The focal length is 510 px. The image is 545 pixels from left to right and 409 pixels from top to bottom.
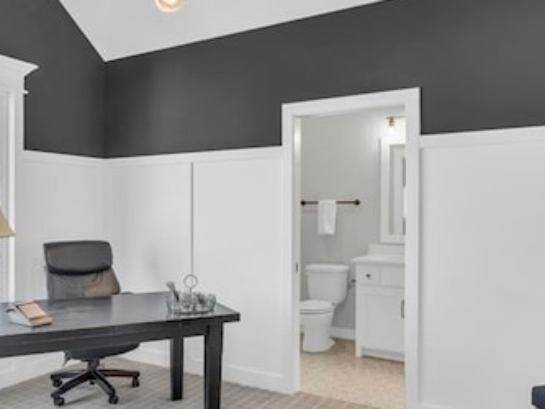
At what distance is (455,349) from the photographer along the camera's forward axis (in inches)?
128

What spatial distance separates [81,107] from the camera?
14.9 feet

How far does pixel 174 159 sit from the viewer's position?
172 inches

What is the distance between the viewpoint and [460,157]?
3.25 m

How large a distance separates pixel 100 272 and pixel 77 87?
174cm

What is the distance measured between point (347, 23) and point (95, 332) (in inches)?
103

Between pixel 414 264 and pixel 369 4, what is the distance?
69.9 inches

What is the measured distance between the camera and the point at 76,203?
4.44 m

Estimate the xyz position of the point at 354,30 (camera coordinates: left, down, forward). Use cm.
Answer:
(-56, -120, 361)

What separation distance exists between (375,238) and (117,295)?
109 inches

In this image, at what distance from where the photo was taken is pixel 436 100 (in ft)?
11.0

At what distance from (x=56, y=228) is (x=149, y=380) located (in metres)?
1.50

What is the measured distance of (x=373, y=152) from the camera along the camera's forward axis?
209 inches

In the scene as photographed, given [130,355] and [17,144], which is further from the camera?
[130,355]

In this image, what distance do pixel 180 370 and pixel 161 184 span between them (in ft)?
5.34

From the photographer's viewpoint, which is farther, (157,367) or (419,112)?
(157,367)

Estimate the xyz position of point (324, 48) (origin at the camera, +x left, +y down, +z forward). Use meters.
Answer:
(-0.37, -1.12, 3.72)

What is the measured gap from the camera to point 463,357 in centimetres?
323

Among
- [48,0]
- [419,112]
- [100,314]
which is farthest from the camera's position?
[48,0]

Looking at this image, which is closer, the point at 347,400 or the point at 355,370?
the point at 347,400

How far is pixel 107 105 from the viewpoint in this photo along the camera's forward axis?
4.77m

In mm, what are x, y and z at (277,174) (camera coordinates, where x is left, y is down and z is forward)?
(-29, -227, 3899)

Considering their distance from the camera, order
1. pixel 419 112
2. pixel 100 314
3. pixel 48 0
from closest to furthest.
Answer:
pixel 100 314 → pixel 419 112 → pixel 48 0
